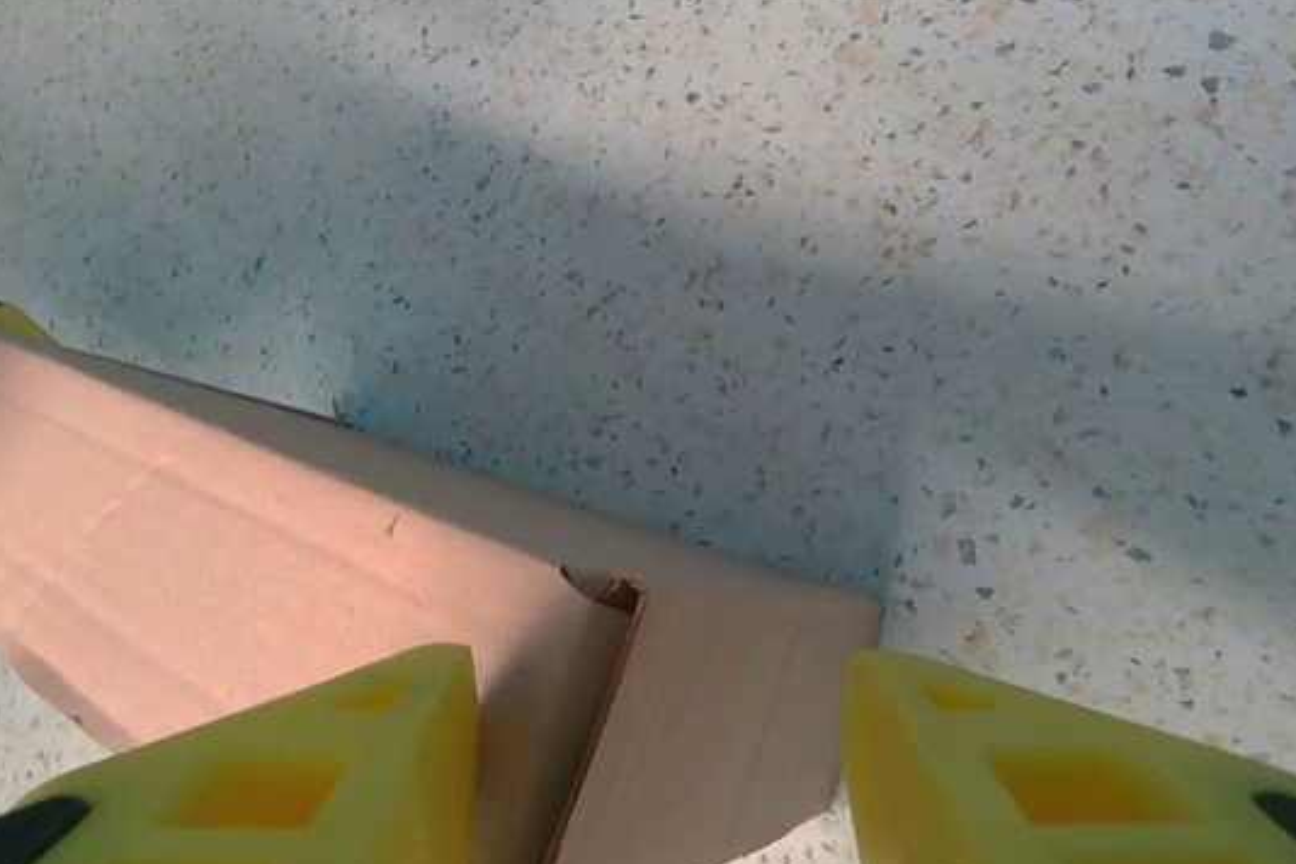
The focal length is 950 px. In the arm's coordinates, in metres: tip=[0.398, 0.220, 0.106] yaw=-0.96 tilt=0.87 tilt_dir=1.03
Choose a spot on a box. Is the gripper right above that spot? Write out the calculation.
Box: pixel (236, 530)
Spot straight below the gripper: (695, 694)
Error right in the picture ≈ -0.056 m
Error up in the picture ≈ 0.019 m
Picture right, in the arm's axes = (cos(yaw), sin(yaw)) = (cos(-0.96), sin(-0.96)) = (0.574, -0.819)
Picture up, in the arm's axes = (-sin(yaw), cos(yaw)) = (0.819, 0.574)
Move = error right × picture right + error up × picture up = -0.056 × (0.574, -0.819) + 0.019 × (0.819, 0.574) = (-0.017, 0.057) m
Target = tip + move = (0.398, 0.220) + (-0.017, 0.057) = (0.381, 0.277) m
Length of the move = √((-0.017)² + 0.057²) = 0.059 m
Lined up (within 0.02 m)? 0.059 ≥ 0.02, so no
